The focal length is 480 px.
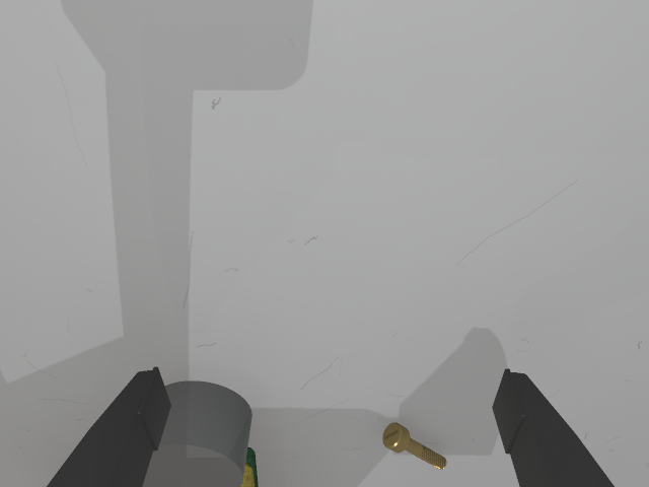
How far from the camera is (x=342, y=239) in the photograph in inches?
5.00

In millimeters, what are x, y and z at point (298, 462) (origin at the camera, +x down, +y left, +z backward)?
(90, 11, -197)

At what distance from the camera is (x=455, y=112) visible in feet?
0.35

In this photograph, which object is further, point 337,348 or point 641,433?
point 641,433

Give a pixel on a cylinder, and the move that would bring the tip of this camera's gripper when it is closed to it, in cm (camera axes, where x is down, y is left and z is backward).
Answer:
(202,438), offset (2.1, 4.0, -1.5)

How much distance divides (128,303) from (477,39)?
0.12 metres

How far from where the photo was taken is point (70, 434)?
186 mm

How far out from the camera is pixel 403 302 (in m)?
0.14

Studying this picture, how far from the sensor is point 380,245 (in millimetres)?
128

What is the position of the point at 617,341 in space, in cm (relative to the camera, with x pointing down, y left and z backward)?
(3.1, -9.2, -15.0)

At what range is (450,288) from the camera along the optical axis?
137 millimetres

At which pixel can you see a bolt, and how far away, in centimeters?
(402, 441), 17.1 centimeters

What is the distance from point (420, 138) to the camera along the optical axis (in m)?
0.11

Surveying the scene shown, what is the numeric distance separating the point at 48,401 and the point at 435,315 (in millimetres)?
140

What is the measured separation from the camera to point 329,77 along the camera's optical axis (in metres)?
0.10

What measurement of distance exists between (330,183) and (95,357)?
10.1 cm

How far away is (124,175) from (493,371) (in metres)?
0.13

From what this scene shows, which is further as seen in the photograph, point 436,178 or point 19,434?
point 19,434

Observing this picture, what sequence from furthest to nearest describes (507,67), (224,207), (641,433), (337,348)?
(641,433) > (337,348) > (224,207) > (507,67)
